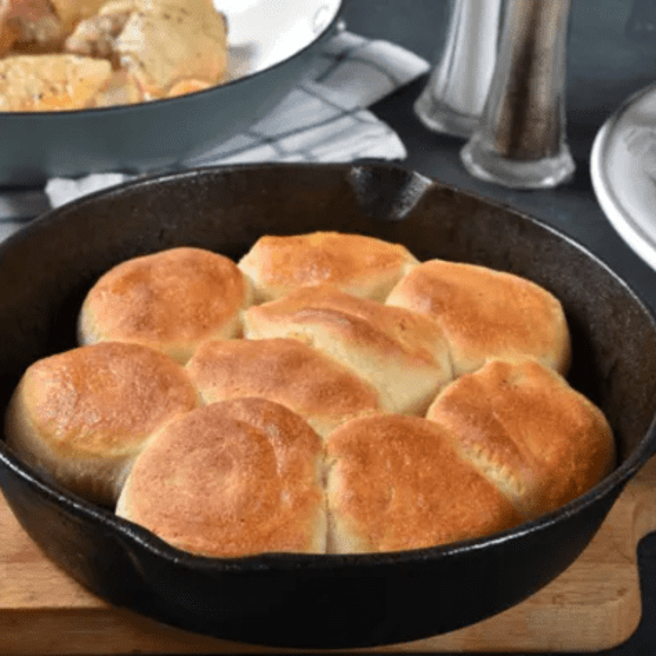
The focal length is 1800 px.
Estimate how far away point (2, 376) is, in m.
0.722
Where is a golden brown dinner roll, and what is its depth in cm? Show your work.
Location: (232, 482)
Endpoints: (124, 488), (321, 479)
Apparent size = √((321 - 124)² + (488 - 479)²) = 197 px
True size ≈ 7.0 cm
Distance = focal length × true size / apparent size = 1800 × 7.0 / 197 = 64.0 cm
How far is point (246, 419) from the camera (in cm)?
66.2
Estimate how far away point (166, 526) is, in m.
0.627
